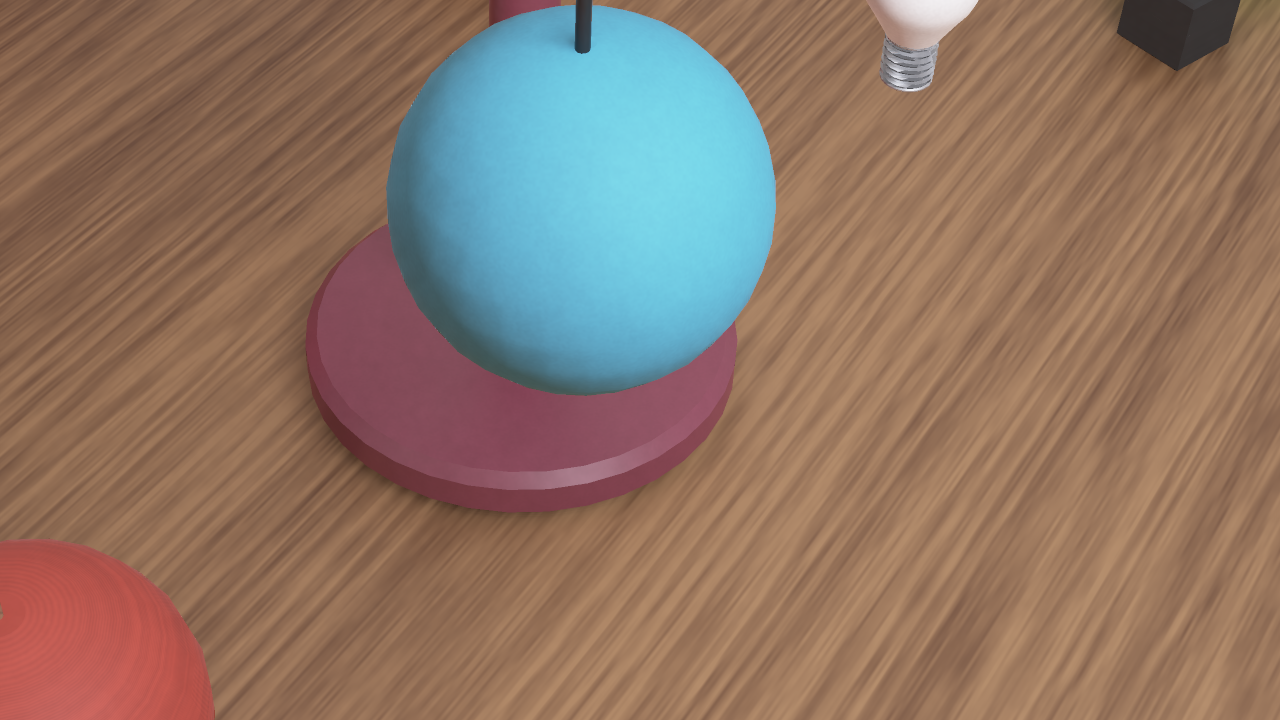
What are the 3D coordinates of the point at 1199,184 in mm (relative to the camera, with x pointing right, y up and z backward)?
(161, 51, -612)

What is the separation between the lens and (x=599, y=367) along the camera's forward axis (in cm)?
34.9

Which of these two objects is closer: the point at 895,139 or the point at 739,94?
the point at 739,94

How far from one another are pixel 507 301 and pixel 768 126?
295mm

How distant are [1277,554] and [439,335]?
0.695 ft

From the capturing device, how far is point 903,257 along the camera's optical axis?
0.58 m

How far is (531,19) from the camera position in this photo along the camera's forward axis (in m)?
0.35

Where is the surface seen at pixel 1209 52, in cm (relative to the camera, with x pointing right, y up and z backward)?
(17.6, 9.5, -65.7)

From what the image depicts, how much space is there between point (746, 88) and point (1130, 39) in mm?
124

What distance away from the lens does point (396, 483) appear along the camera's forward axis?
20.16 inches

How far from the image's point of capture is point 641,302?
0.34 meters

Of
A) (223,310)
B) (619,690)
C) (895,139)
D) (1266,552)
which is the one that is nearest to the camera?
(619,690)

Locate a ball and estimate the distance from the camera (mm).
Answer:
[581,201], 333 mm

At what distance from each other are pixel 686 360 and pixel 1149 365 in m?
0.23

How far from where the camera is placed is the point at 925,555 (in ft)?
1.67

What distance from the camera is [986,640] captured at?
0.49m

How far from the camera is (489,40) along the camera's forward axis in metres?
0.35

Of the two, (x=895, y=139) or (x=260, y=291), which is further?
(x=895, y=139)
